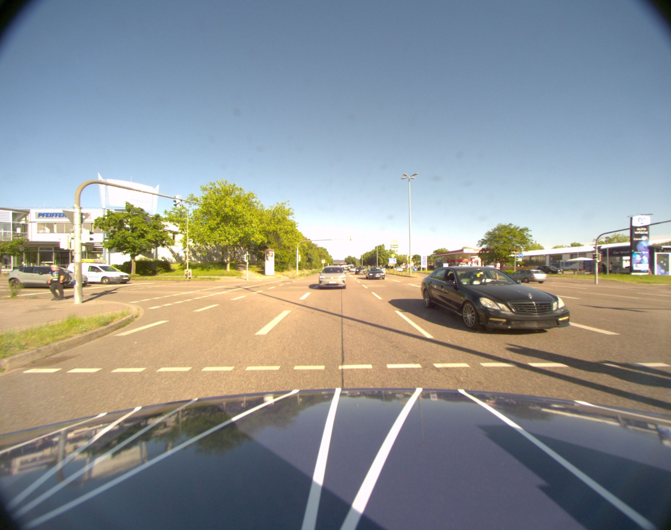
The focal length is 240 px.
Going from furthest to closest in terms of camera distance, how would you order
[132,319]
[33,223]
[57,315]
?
[33,223]
[57,315]
[132,319]

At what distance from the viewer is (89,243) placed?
10.9m

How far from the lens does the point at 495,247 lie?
1461 inches

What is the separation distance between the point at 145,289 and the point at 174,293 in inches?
178

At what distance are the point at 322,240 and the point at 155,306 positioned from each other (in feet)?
85.0

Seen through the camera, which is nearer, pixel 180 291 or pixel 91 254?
pixel 180 291

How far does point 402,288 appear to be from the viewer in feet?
55.5

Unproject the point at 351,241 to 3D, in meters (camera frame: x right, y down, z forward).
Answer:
(2.51, -3.46, 35.32)

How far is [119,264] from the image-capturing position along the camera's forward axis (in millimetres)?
36670

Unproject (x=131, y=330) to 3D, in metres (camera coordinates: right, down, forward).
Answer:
(-5.70, 1.84, 6.77)

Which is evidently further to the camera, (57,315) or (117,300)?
(117,300)

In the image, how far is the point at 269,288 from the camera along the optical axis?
1859 centimetres

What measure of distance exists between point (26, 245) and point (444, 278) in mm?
60943

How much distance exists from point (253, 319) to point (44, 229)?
186 feet

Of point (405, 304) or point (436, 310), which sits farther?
point (405, 304)

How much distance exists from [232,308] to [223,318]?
5.88ft

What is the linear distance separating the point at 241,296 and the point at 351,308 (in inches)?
305

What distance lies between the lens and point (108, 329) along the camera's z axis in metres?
6.30

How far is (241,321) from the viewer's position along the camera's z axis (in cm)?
761

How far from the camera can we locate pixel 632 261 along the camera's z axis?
2991cm

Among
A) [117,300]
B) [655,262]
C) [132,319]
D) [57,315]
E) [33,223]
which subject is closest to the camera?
[132,319]

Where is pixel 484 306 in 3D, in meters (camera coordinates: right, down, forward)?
(3.78, 1.05, 5.97)

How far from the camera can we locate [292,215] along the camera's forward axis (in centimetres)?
4789
